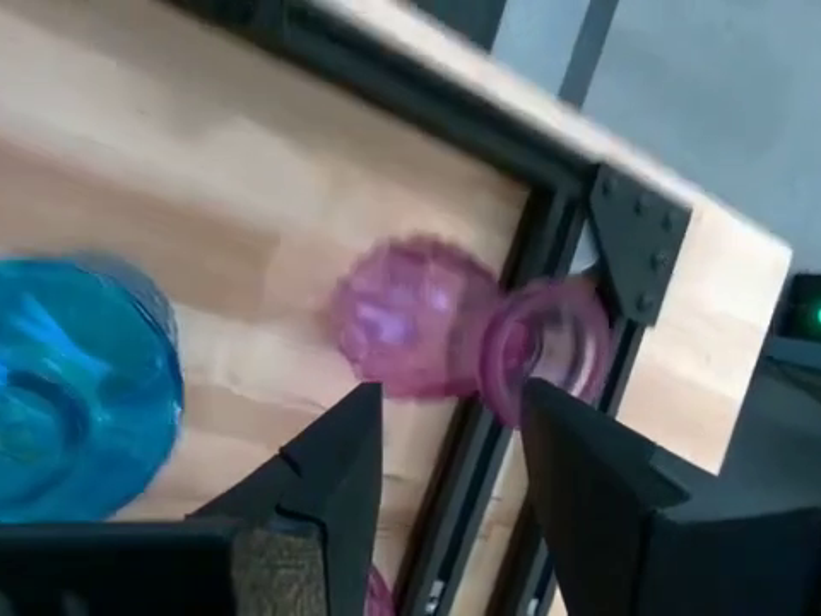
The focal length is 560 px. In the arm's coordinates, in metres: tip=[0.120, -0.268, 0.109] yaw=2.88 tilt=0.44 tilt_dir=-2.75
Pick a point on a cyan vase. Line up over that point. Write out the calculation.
Cyan vase: pixel (5, 385)
Spot straight below the gripper: (318, 326)
Offset right in the image ≈ -0.082 m
Offset up in the image ≈ 0.004 m
Image right, in the arm's axes = (cos(yaw), sin(yaw)) = (cos(2.88), sin(2.88)) = (-0.966, 0.259)
Image up, in the arm's axes = (-sin(yaw), cos(yaw)) = (-0.259, -0.966)
Move = offset right × image right + offset up × image up = -0.082 × (-0.966, 0.259) + 0.004 × (-0.259, -0.966) = (0.078, -0.025) m
Goal = tip + move = (0.120, -0.268) + (0.078, -0.025) = (0.198, -0.293) m
Distance to move = √(0.078² + (-0.025)²) = 0.082 m
Lined up to begin with (within 0.02 m)? 0.082 ≥ 0.02, so no
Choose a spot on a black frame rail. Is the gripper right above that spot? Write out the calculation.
Black frame rail: pixel (527, 190)
Spot straight below the gripper: (318, 326)
Offset right in the image ≈ 0.098 m
Offset up in the image ≈ 0.059 m
Image right, in the arm's axes = (cos(yaw), sin(yaw)) = (cos(2.88), sin(2.88)) = (-0.966, 0.259)
Image up, in the arm's axes = (-sin(yaw), cos(yaw)) = (-0.259, -0.966)
Move = offset right × image right + offset up × image up = 0.098 × (-0.966, 0.259) + 0.059 × (-0.259, -0.966) = (-0.110, -0.032) m
Goal = tip + move = (0.120, -0.268) + (-0.110, -0.032) = (0.010, -0.300) m
Distance to move = √((-0.110)² + (-0.032)²) = 0.115 m
Lined up (within 0.02 m)? 0.115 ≥ 0.02, so no
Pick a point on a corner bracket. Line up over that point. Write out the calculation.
Corner bracket: pixel (638, 242)
Spot straight below the gripper: (318, 326)
Offset right in the image ≈ 0.144 m
Offset up in the image ≈ 0.035 m
Image right, in the arm's axes = (cos(yaw), sin(yaw)) = (cos(2.88), sin(2.88)) = (-0.966, 0.259)
Image up, in the arm's axes = (-sin(yaw), cos(yaw)) = (-0.259, -0.966)
Move = offset right × image right + offset up × image up = 0.144 × (-0.966, 0.259) + 0.035 × (-0.259, -0.966) = (-0.148, 0.003) m
Goal = tip + move = (0.120, -0.268) + (-0.148, 0.003) = (-0.028, -0.265) m
Distance to move = √((-0.148)² + 0.003²) = 0.148 m
Lined up to begin with (within 0.02 m)? 0.148 ≥ 0.02, so no
